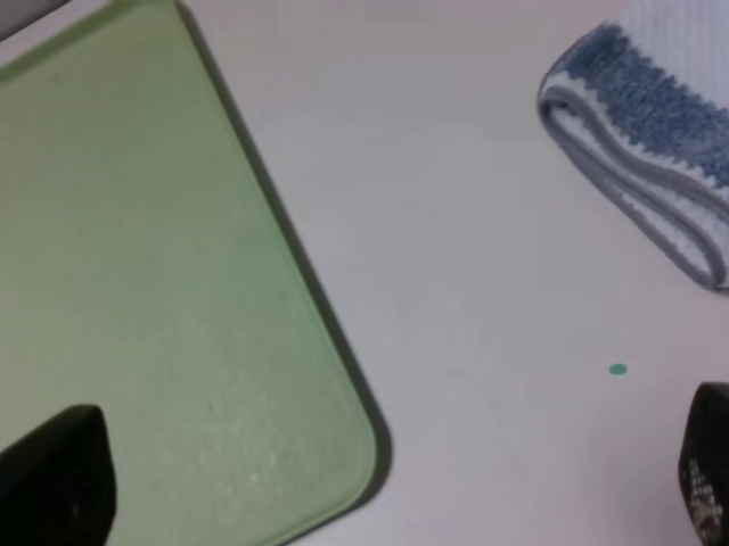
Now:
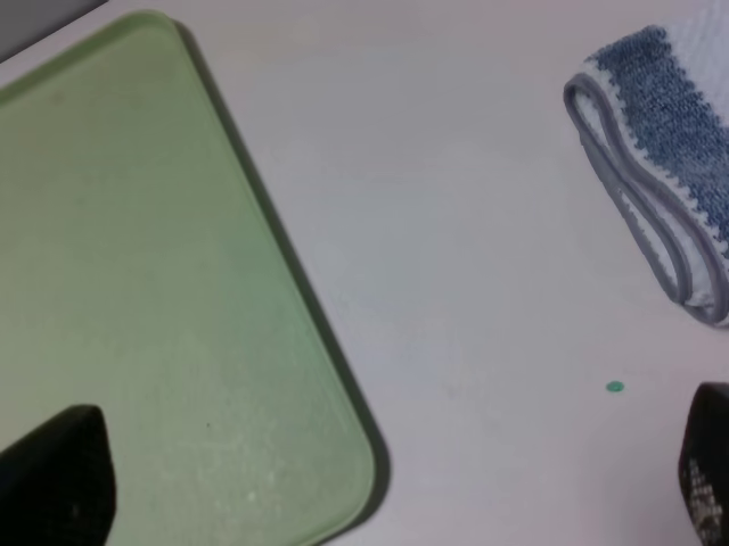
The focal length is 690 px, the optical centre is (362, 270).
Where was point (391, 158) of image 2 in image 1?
[393, 140]
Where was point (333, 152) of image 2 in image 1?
[335, 134]
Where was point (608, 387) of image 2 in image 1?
[610, 369]
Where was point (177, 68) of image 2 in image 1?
[177, 49]
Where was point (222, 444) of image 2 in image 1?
[224, 426]
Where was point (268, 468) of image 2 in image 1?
[270, 449]
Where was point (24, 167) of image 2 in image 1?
[24, 149]
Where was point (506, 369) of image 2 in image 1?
[508, 351]
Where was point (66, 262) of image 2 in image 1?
[67, 244]
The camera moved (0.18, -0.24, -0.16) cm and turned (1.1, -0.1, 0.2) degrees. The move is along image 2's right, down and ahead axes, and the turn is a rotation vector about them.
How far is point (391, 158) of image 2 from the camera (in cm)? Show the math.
Match in image 1: (393, 140)
Lens distortion: small
With the camera's turn undone = (393, 140) rotated by (-1.1, 0.1, -0.2) degrees = (394, 154)
Shift in y = 154 - 158 = -4 px, too small to triangulate
Estimated depth ≈ 42.9 cm
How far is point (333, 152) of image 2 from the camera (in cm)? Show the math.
Match in image 1: (335, 134)
Lens distortion: small
With the camera's turn undone = (335, 134) rotated by (-1.1, 0.1, -0.2) degrees = (336, 148)
Shift in y = 148 - 152 = -4 px, too small to triangulate
Estimated depth ≈ 43.9 cm
